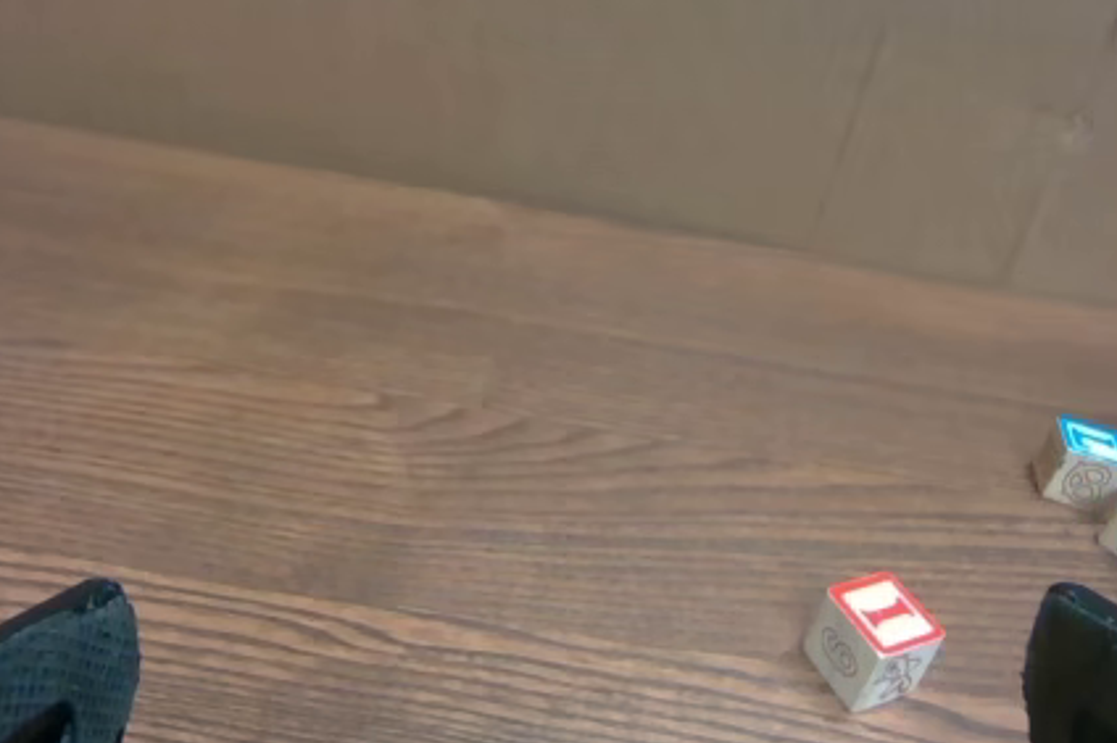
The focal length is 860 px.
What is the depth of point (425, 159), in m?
0.622
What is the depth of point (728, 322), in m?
0.516
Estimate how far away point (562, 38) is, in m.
0.570
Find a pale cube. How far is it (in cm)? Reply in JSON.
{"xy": [873, 638], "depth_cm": 27.9}
